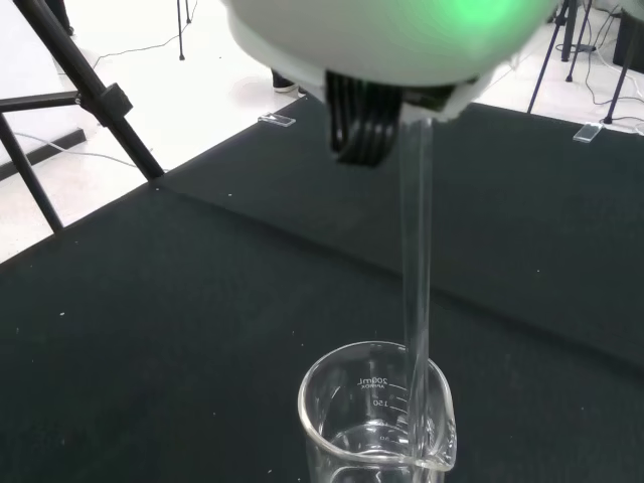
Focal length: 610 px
From this vantage point, how far off is point (603,220), in millimeters? Digits only.
535
what depth is point (125,179) at
Measure in millimeters. Digits only.
2191
Quick one: depth of point (189,45), in millimeters? Digits only.
3440
Work out which of point (233,223) and point (574,263) is closer to the camera.
point (574,263)
Please give distance of point (574,263) from point (125,179). Measure in millimeters. Digits only.
1940
what depth is point (337,189) at
Measure in millimeters. Digits only.
612
Depth reading at point (584,290), in millimeters? Digits only.
464
